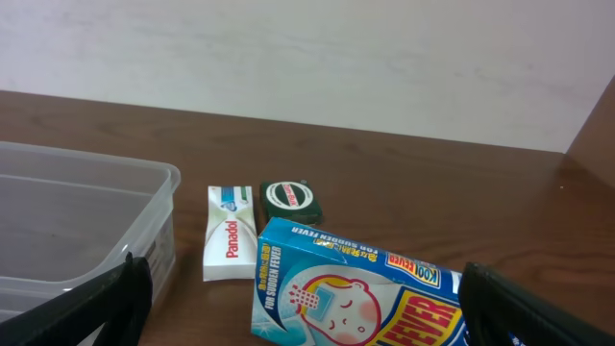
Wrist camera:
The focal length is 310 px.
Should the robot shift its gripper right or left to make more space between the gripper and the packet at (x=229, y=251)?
right
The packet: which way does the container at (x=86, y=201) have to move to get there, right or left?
right
